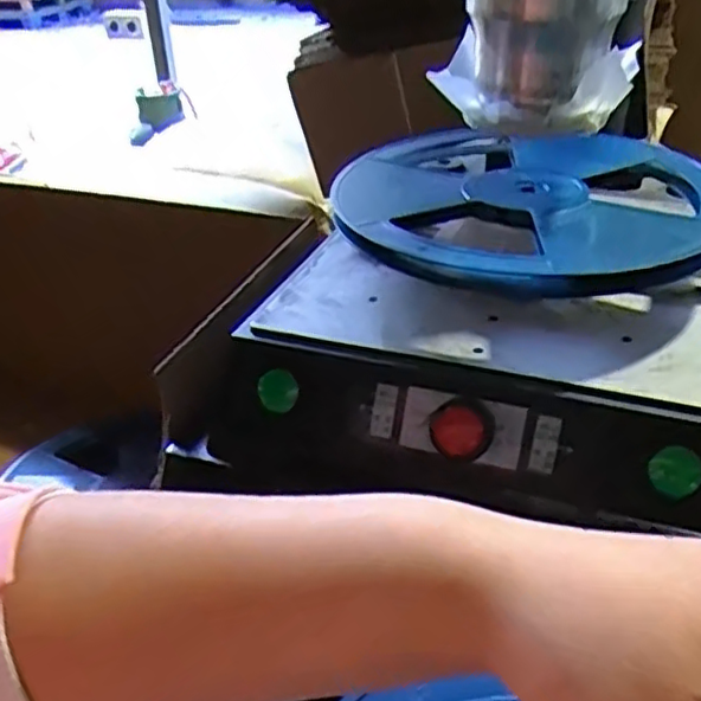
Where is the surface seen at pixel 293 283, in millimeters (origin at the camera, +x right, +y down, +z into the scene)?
(-50, -58, 670)

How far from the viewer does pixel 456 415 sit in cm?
55.1

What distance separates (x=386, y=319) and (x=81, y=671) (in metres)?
0.41

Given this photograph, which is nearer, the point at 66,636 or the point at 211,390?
the point at 66,636

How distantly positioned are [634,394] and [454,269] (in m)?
0.15

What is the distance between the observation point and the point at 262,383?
23.83 inches

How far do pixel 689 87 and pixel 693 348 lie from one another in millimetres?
1460

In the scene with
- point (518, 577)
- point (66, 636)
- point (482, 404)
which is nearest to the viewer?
point (518, 577)

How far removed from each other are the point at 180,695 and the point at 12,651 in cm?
5.2

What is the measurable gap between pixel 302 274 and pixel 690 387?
33.4 cm

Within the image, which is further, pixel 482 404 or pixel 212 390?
pixel 212 390

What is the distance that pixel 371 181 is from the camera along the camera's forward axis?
26.84 inches

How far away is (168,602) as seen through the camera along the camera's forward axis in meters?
0.22

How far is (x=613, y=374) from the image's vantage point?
0.53 metres

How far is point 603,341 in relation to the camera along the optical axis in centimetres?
56.2

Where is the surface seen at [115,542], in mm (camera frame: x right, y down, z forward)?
(-72, 59, 235)

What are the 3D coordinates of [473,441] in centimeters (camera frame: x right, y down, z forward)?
(8.9, 6.6, 55.1)

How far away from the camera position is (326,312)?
0.62m

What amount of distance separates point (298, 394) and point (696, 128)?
5.210 feet

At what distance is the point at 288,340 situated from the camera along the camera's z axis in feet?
1.93

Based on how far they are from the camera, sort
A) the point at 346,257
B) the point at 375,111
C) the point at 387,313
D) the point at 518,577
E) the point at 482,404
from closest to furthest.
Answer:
the point at 518,577
the point at 482,404
the point at 387,313
the point at 346,257
the point at 375,111

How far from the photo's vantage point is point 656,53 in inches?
67.08

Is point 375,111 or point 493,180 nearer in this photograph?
point 493,180
